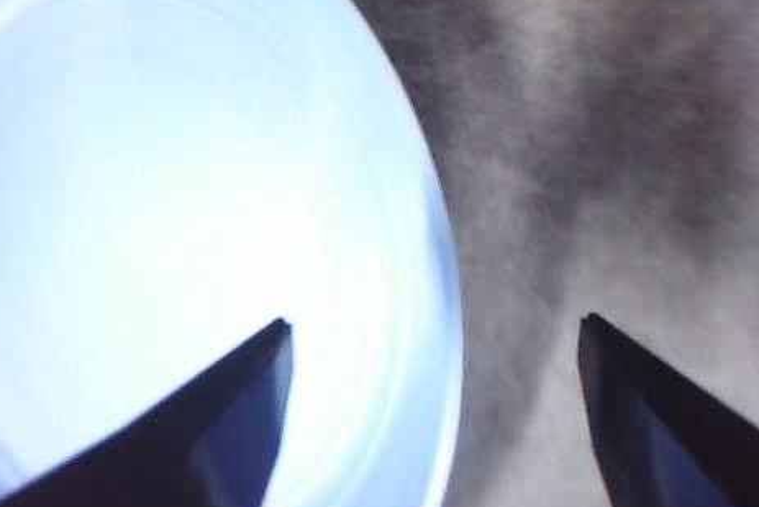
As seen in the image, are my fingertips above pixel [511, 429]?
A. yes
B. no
A

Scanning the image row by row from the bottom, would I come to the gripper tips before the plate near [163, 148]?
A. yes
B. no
A

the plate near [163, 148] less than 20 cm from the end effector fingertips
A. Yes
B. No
A

